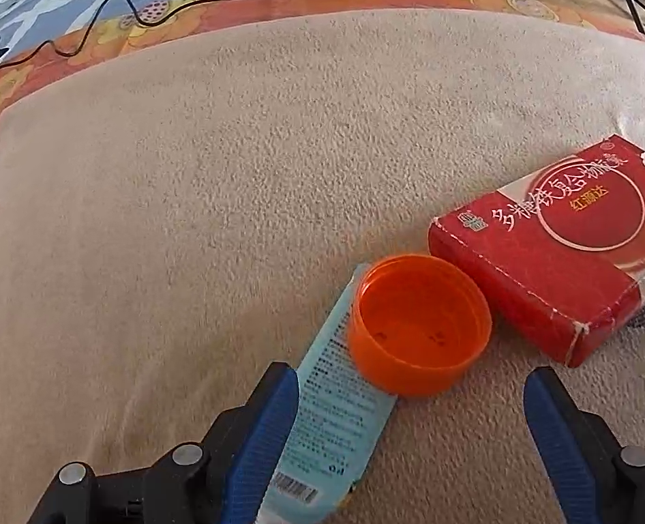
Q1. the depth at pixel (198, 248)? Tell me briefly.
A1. The camera is 17.8 cm from pixel (198, 248).

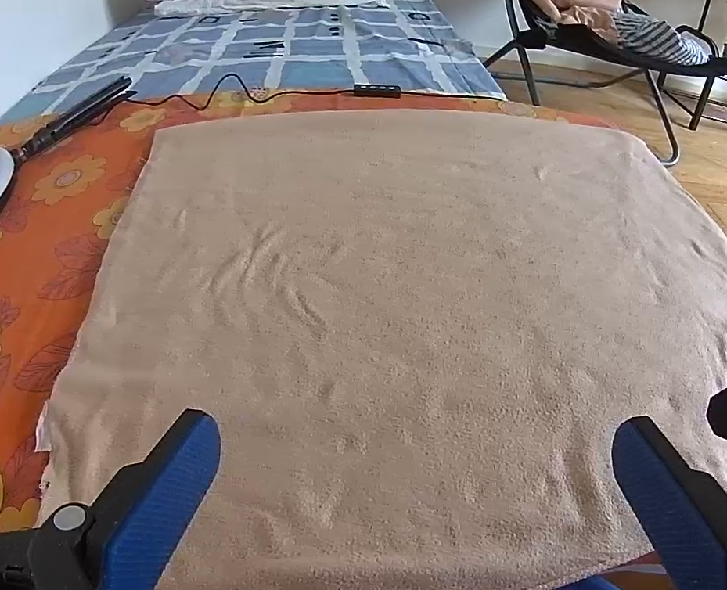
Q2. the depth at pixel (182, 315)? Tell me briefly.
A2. The camera is 34.5 cm from pixel (182, 315).

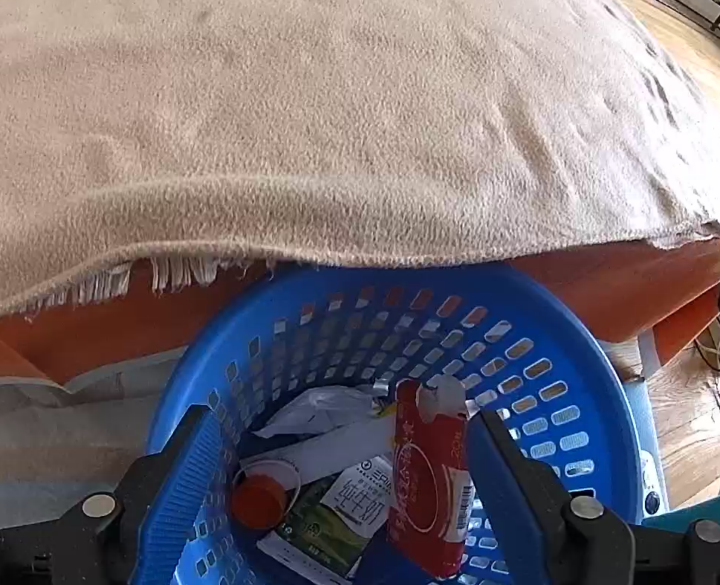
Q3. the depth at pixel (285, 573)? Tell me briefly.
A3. The camera is 34.2 cm from pixel (285, 573).

